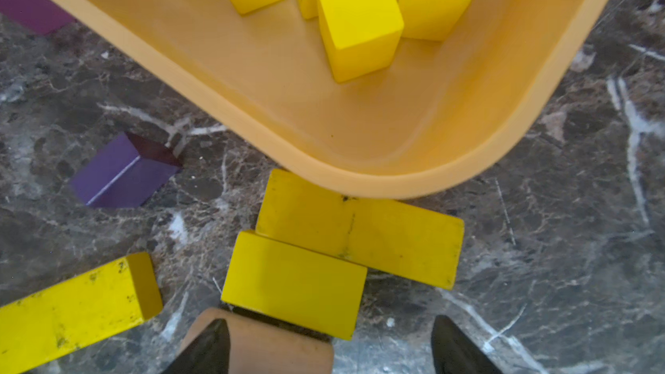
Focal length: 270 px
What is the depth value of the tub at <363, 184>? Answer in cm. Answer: I'd say 7.0 centimeters.
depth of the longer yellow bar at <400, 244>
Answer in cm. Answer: That's 11.8 centimeters.
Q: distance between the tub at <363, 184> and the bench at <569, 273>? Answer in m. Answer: Around 0.128 meters.
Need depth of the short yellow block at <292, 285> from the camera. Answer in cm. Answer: Looks like 11.8 centimeters.
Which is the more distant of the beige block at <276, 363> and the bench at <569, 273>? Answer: The bench, by depth.
